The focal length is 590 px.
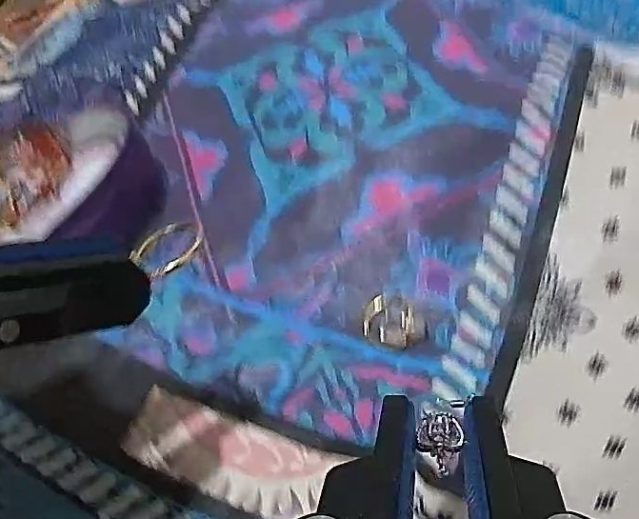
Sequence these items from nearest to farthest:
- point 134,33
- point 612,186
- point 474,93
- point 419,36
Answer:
point 612,186 < point 474,93 < point 419,36 < point 134,33

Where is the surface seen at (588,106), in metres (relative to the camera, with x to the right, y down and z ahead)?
(0.107, -0.064, 0.217)

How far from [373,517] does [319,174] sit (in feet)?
0.554

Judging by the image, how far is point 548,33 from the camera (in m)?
0.263

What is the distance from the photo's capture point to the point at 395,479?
0.090m

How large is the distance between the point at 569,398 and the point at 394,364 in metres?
0.059

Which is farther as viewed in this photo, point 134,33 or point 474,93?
point 134,33

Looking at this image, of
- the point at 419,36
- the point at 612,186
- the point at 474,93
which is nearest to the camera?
the point at 612,186

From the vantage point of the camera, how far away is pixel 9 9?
3.407ft

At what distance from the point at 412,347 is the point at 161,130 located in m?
0.165

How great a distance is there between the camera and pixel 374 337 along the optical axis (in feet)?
0.658

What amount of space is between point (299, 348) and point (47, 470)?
0.102 meters

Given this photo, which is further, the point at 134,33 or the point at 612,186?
the point at 134,33

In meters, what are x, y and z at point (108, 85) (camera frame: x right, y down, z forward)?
(-0.122, -0.096, 0.307)

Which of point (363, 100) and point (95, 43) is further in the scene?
point (95, 43)

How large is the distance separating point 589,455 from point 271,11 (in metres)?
0.256

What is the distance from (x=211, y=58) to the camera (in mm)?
287

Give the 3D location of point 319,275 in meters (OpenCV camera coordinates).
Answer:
(0.000, 0.006, 0.218)

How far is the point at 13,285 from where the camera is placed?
121mm

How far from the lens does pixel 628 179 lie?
0.199 meters

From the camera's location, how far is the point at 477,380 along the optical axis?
0.183m

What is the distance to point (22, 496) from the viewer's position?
6.96 inches
